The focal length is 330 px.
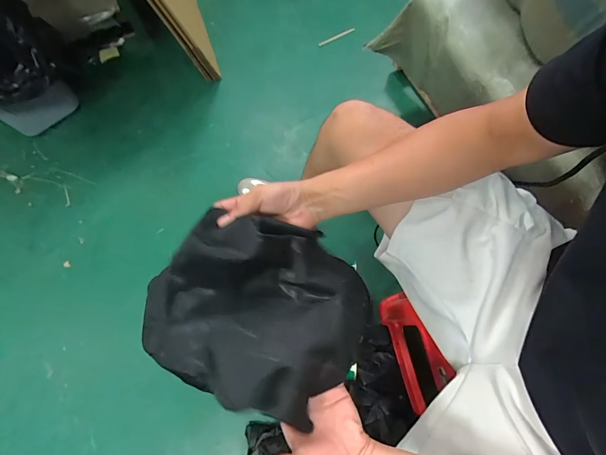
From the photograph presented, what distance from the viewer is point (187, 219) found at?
102.3 cm

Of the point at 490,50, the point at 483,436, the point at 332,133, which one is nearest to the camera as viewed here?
the point at 483,436

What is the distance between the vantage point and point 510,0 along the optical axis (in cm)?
64.4

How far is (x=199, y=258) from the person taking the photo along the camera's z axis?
0.356 metres

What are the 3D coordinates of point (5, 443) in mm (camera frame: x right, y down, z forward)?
(-760, 553, 838)

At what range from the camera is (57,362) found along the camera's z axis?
894 millimetres

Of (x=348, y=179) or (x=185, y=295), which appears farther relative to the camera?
(x=348, y=179)

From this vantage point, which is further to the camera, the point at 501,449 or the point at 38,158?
the point at 38,158

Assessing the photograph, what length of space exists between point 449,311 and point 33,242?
3.827 ft

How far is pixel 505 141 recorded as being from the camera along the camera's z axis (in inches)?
14.43

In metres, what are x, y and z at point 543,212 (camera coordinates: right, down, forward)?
(0.319, -0.020, 0.435)

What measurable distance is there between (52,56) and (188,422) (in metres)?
1.106

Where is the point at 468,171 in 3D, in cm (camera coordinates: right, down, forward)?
(20.2, -6.9, 40.0)

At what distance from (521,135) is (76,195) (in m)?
1.181

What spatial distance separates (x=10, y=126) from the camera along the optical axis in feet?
3.510

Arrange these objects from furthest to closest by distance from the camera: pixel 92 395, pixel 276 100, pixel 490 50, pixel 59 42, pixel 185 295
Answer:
pixel 276 100 → pixel 59 42 → pixel 92 395 → pixel 490 50 → pixel 185 295

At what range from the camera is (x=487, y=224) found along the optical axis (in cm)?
43.8

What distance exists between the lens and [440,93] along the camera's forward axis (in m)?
0.827

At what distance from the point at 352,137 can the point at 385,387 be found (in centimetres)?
59.1

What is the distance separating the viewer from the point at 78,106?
123.5 centimetres

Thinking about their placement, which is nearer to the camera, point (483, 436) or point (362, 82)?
point (483, 436)

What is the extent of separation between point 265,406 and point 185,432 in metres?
0.608

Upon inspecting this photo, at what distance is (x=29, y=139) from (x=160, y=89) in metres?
0.497
